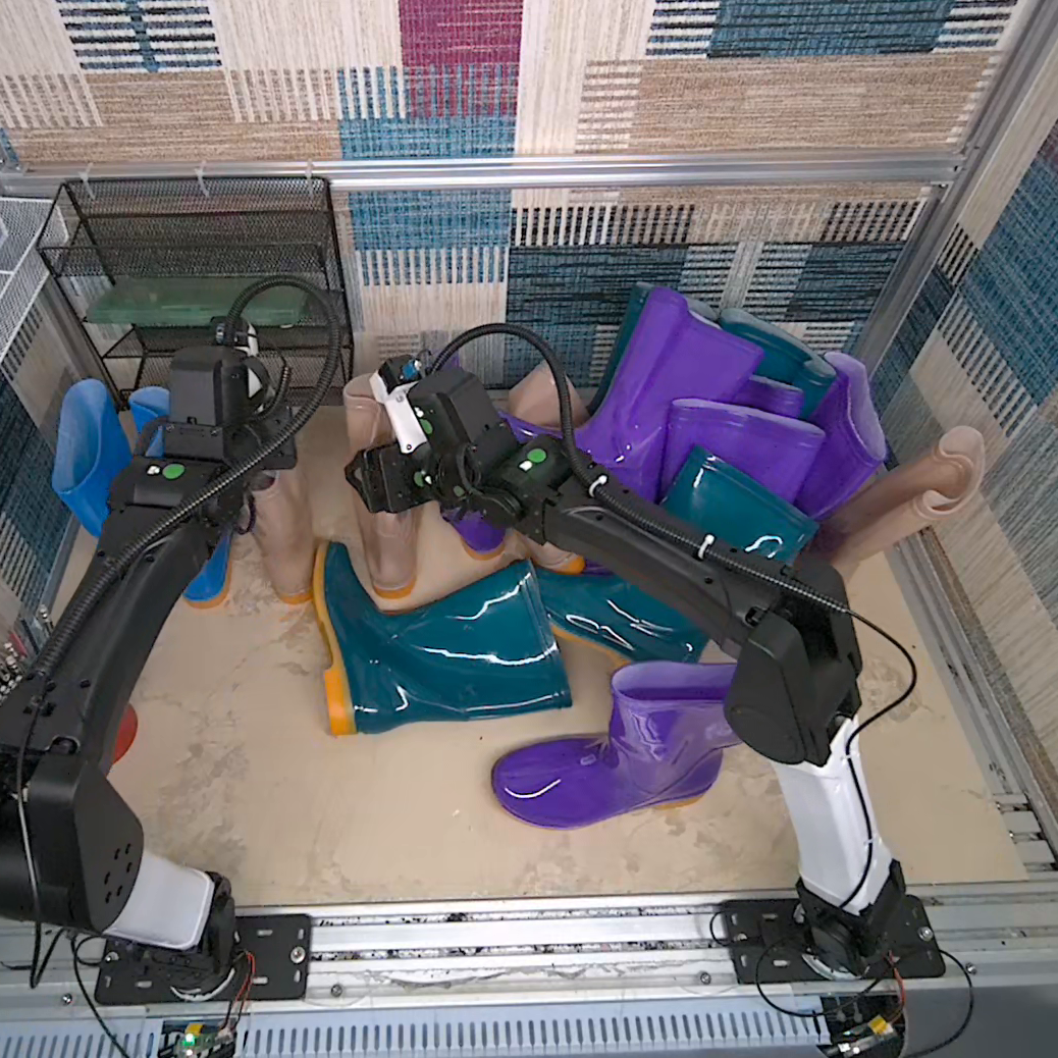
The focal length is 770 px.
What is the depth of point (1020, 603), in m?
0.92
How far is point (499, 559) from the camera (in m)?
1.04
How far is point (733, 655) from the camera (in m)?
0.54
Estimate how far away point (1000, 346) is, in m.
0.94
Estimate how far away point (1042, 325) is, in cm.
86.5
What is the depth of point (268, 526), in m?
0.83
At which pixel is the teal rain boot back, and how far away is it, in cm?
(782, 356), 92.5 cm
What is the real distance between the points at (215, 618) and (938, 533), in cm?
98.6
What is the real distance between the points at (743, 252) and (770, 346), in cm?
23.1
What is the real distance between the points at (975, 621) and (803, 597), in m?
0.66
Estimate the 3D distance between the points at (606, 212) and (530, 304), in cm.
17.6
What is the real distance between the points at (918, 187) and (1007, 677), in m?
0.63
